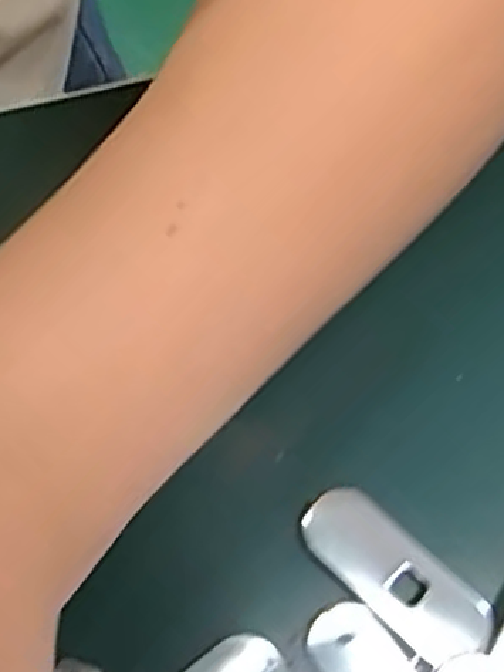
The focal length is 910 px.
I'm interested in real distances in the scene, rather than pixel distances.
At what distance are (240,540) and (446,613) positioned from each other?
0.05m

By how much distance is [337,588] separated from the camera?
0.21m

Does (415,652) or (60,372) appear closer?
(60,372)

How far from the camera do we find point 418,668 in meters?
0.20

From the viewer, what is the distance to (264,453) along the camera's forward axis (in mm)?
219

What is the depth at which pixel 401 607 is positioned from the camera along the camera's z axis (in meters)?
0.21

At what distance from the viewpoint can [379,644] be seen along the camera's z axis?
20.6 centimetres

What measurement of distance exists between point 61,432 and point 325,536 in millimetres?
83

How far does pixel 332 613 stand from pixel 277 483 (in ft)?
0.11

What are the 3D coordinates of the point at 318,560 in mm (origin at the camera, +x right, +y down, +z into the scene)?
(16, 53, 212)

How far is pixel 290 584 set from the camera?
0.21 m

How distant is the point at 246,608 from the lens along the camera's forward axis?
0.21 m

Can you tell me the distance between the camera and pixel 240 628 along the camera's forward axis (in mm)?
207

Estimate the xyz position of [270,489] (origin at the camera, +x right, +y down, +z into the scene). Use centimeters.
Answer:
(0.4, 3.7, 21.7)

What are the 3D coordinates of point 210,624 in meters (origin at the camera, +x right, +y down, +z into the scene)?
(-0.010, 0.068, 0.207)

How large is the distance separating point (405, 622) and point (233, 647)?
4.0 cm

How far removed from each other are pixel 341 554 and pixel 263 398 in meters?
0.04

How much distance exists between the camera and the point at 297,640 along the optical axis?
0.21 m

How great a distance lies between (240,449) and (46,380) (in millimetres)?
74
